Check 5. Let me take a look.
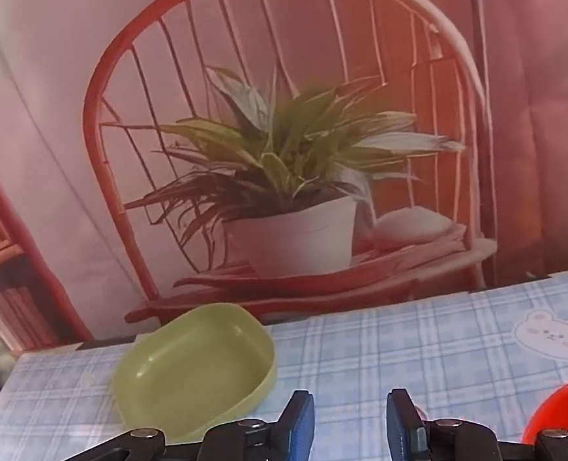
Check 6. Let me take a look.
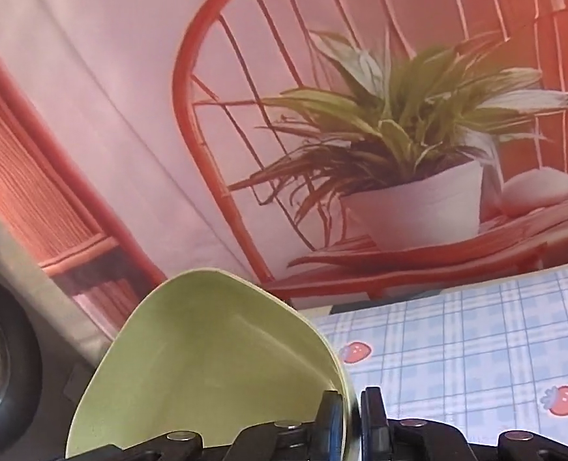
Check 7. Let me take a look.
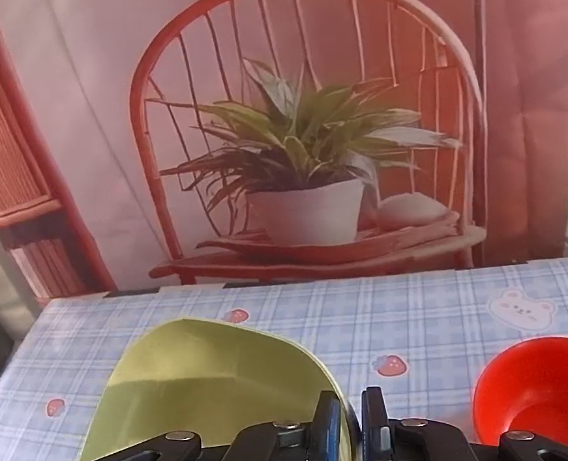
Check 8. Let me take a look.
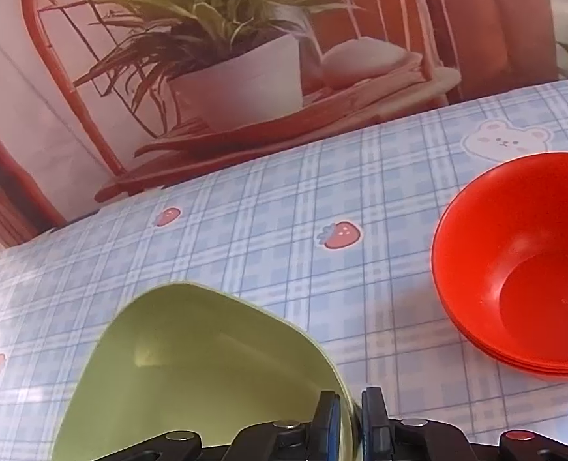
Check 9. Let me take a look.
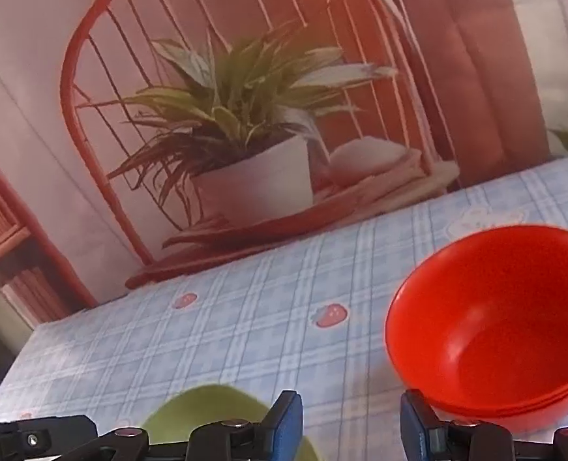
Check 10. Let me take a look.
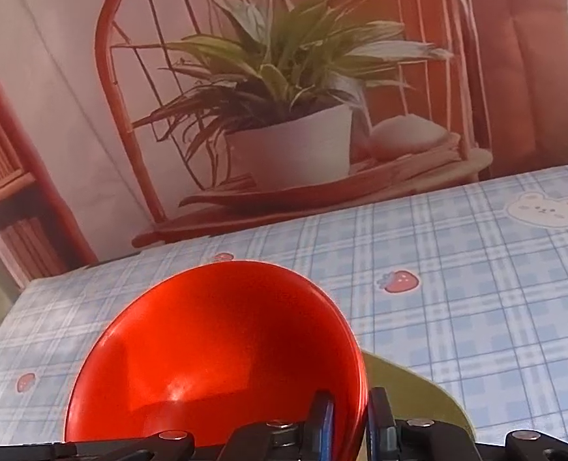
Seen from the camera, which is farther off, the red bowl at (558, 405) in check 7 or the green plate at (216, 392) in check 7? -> The red bowl sits farther back.
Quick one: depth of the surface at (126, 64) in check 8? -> It's 19.2in away.
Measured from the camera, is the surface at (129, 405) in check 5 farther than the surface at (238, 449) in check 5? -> Yes
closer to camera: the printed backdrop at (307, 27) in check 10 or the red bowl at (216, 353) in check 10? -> Going with the red bowl.
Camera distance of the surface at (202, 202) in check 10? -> About 24.0in from the camera.
